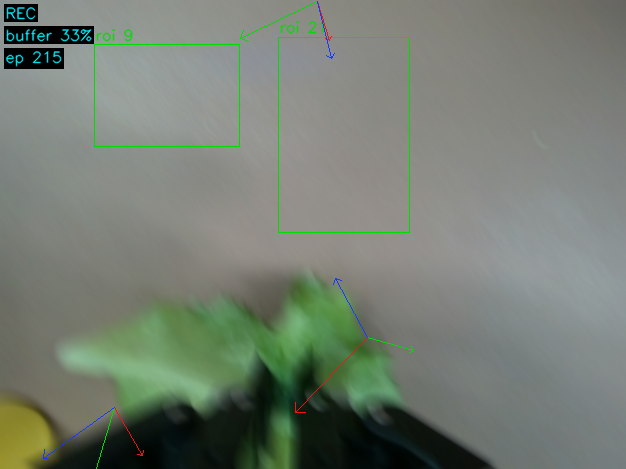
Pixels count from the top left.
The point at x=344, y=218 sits 170 millimetres from the camera.
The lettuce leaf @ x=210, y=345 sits 163 millimetres from the camera.
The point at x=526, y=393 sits 177 millimetres from the camera.
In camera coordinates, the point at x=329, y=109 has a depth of 166 millimetres.
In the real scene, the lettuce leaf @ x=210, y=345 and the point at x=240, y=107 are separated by 104 millimetres, point to point.
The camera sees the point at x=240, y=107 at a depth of 166 millimetres.
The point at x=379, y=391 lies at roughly 162 millimetres from the camera.
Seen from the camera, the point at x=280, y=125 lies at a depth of 167 millimetres.
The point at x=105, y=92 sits 166 millimetres from the camera.
